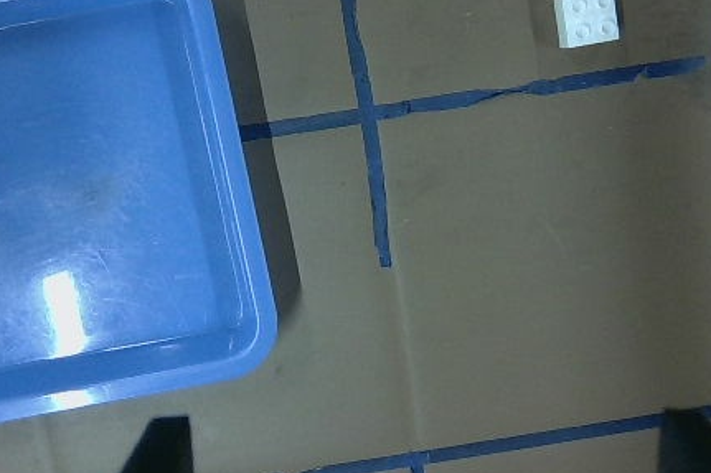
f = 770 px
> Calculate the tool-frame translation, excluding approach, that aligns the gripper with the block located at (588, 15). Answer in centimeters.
Right 12.2 centimeters; up 10.7 centimeters
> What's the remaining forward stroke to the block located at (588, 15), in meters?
About 0.318 meters
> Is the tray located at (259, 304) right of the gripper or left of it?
Left
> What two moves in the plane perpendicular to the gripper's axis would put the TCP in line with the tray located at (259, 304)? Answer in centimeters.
Left 7.8 centimeters; down 7.0 centimeters
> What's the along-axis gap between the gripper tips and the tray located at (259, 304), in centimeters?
About 30.7 centimeters
